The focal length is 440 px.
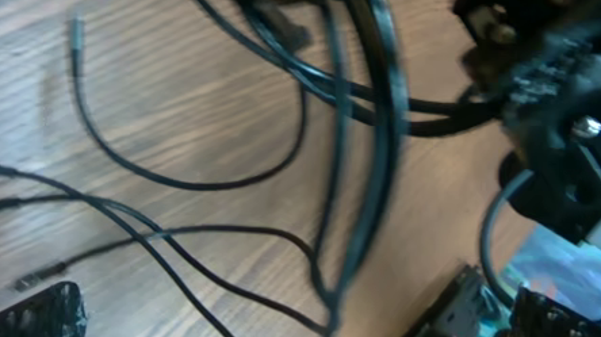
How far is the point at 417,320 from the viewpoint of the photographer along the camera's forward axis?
563mm

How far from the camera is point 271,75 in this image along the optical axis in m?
0.457

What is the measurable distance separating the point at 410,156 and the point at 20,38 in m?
0.438

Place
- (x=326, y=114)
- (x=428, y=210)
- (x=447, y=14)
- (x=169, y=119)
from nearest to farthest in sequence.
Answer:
(x=169, y=119)
(x=326, y=114)
(x=428, y=210)
(x=447, y=14)

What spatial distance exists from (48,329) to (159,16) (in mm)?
360

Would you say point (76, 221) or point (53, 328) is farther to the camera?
point (76, 221)

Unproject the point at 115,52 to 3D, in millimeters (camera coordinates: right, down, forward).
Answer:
(-156, -98, 369)

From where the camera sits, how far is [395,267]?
546mm

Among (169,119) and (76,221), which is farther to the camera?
(169,119)

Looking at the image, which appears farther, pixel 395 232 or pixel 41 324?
pixel 395 232

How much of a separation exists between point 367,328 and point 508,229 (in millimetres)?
324

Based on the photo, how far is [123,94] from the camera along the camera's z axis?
371 mm

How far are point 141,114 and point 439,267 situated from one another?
42.6 centimetres

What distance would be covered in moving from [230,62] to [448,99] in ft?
1.124

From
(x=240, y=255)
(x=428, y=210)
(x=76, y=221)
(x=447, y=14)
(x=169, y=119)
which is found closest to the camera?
(x=76, y=221)

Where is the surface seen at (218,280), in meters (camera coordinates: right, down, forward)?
(-0.076, 0.104, 0.411)

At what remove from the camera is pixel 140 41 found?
38.1cm

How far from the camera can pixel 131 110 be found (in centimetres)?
37.4

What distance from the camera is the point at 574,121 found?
0.486ft

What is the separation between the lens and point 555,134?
151 millimetres

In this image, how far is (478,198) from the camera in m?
0.654

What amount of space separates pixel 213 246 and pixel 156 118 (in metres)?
0.127

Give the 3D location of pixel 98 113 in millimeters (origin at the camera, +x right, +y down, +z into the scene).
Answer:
(-165, -45, 359)
